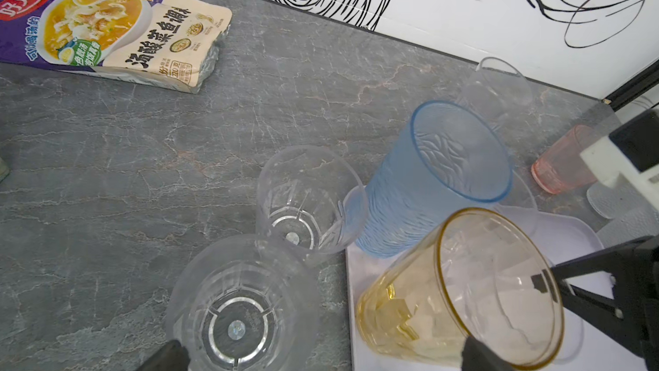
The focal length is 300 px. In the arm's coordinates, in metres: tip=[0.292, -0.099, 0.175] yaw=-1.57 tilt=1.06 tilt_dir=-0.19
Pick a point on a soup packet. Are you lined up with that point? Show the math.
Soup packet: pixel (58, 16)
Where the gripper would land if lowered vertically: (256, 368)
Offset right in the picture ≈ -0.240 m
Offset up in the picture ≈ 0.293 m
Picture right, in the arm's axes = (cos(yaw), sin(yaw)) = (cos(-1.57), sin(-1.57)) = (0.001, -1.000)
Picture up, in the arm's axes = (-sin(yaw), cos(yaw)) = (1.000, 0.001)
Move = offset right × picture right + offset up × picture up = -0.240 × (0.001, -1.000) + 0.293 × (1.000, 0.001) = (0.293, 0.240) m
Target = tip + move = (0.292, -0.099) + (0.293, 0.240) = (0.585, 0.141) m
Length of the move = √(0.293² + 0.240²) = 0.379 m
Lined up (within 0.02 m)? 0.379 ≥ 0.02, so no
